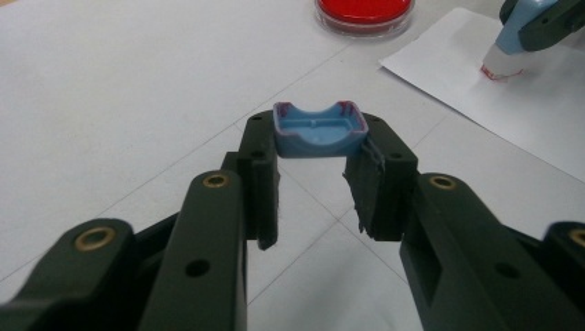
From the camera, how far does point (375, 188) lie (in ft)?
0.287

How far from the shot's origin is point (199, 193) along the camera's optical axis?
2.88 inches

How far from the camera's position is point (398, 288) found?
5.24 inches

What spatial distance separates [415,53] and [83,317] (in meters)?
0.237

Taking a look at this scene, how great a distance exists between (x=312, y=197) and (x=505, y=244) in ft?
0.347

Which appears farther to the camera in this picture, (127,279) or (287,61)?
(287,61)

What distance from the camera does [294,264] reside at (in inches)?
5.59

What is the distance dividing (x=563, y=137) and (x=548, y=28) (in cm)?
6.2

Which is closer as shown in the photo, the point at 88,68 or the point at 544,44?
the point at 544,44

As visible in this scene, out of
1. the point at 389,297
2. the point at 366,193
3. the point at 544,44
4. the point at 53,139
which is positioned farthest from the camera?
the point at 53,139

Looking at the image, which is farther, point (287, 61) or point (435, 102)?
point (287, 61)

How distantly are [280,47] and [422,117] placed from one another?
12.0 cm

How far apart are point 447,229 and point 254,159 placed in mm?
51

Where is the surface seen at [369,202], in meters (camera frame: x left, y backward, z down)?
(-0.024, -0.092, 0.011)

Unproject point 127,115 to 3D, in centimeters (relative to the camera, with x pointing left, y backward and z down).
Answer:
(11.1, -20.3, -3.4)

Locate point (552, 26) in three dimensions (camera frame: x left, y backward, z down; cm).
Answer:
(-14.1, -16.0, -7.4)

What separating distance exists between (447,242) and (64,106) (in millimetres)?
251

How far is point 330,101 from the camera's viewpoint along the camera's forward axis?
199 millimetres

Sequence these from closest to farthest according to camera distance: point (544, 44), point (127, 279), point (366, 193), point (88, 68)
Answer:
point (127, 279)
point (366, 193)
point (544, 44)
point (88, 68)

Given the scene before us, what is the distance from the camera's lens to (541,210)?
0.489 feet

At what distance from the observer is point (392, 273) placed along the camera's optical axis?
0.450 ft

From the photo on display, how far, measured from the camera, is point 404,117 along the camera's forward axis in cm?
18.7

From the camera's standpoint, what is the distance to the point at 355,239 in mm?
147
